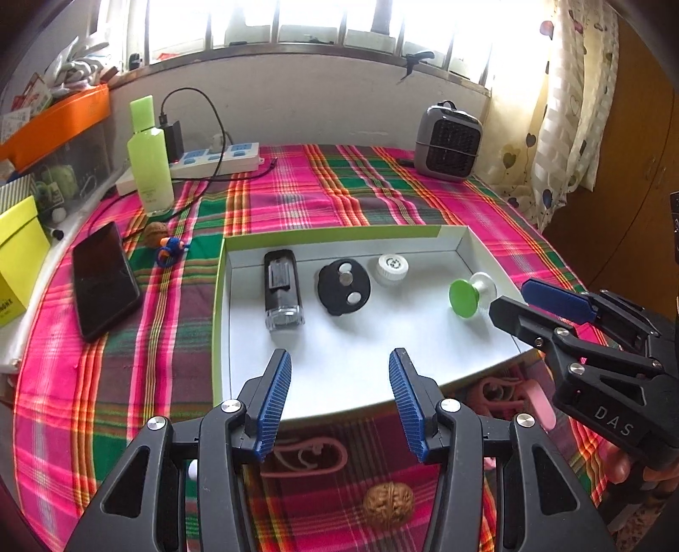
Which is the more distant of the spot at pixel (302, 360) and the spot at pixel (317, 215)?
The spot at pixel (317, 215).

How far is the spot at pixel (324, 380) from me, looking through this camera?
16.3 cm.

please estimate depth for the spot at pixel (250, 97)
41.0 cm.

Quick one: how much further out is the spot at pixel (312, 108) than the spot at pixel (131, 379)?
32.8 cm.

